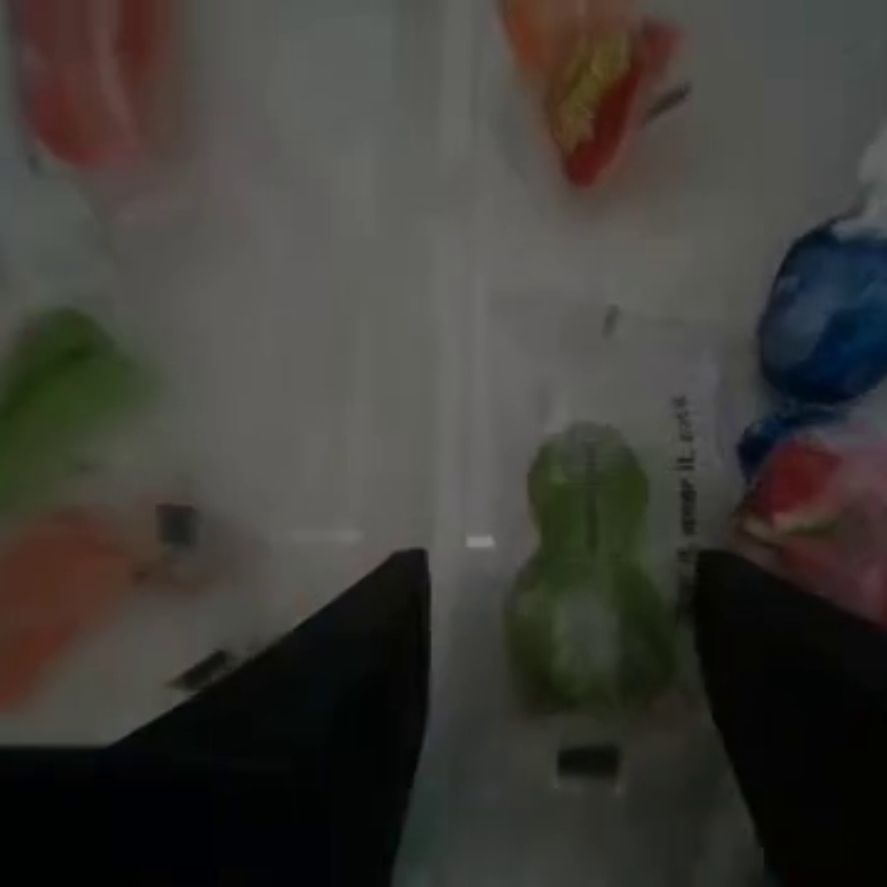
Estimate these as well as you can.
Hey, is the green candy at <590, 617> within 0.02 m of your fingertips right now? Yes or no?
Yes
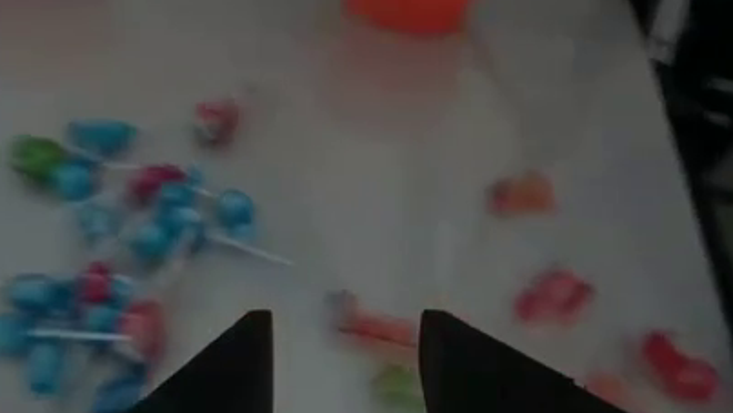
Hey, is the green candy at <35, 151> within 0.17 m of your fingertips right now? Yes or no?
No
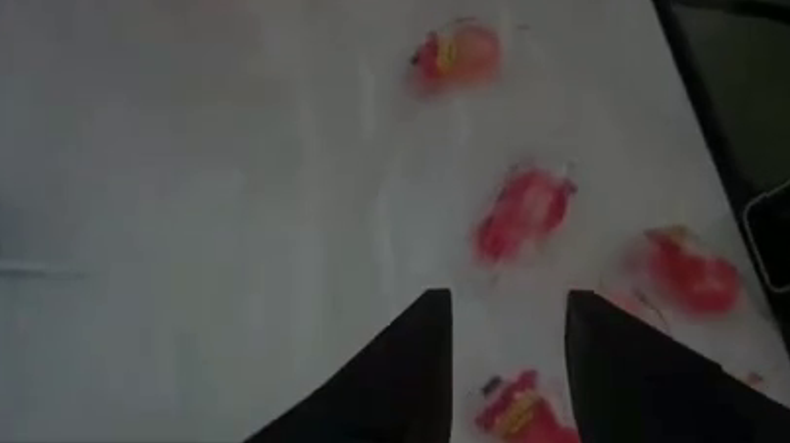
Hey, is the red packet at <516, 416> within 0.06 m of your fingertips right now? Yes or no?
No
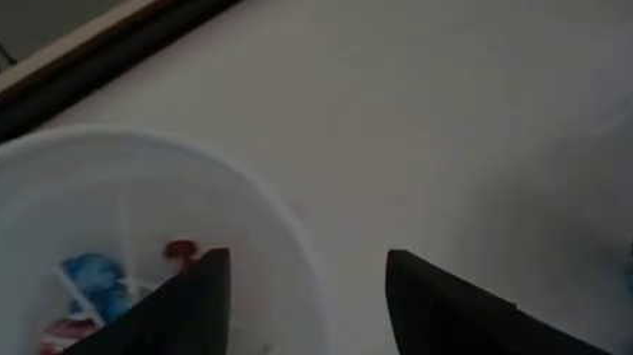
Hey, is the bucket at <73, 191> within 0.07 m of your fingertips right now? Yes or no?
No
